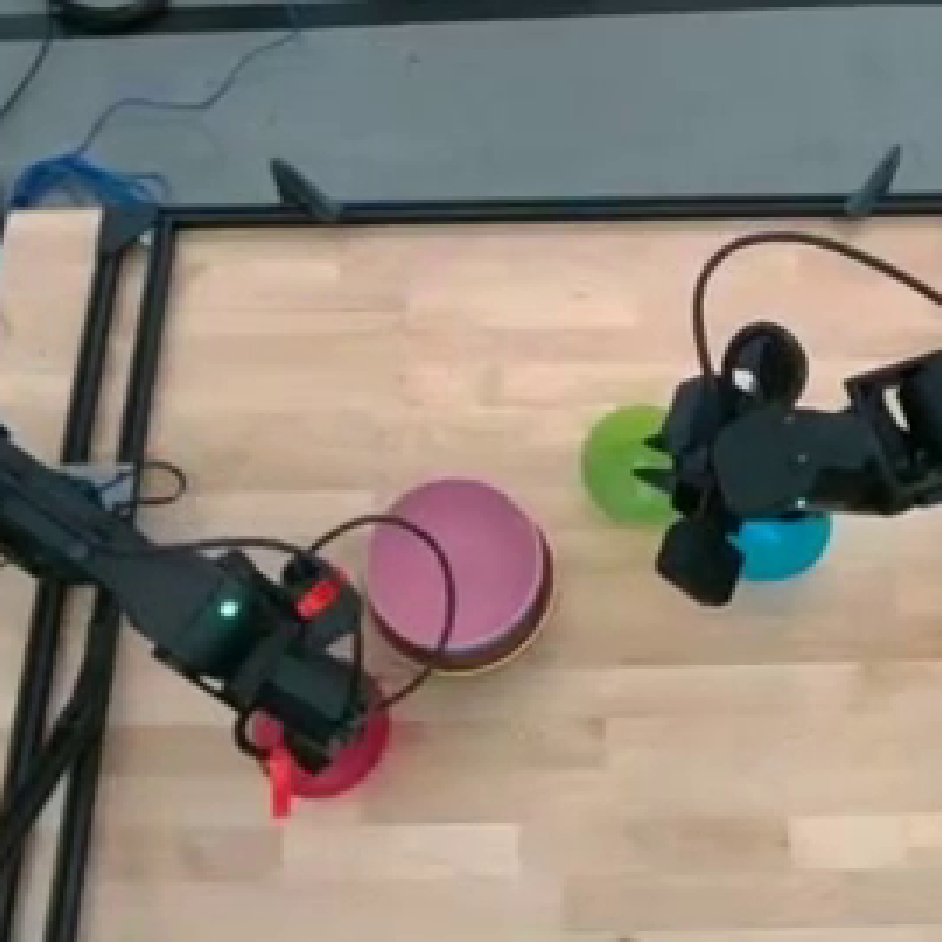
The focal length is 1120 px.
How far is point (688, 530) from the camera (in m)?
0.712
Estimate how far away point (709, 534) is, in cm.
71.2
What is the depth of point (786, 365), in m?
0.772
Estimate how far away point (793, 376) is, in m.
0.778
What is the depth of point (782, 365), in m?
0.770
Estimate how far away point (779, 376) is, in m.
0.767
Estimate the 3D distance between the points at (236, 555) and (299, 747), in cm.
16.2
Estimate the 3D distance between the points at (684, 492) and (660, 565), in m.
0.057
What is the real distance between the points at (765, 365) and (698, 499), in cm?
10.1
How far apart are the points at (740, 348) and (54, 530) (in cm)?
45.2
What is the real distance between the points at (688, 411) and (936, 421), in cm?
14.7
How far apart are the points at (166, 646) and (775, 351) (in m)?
0.439
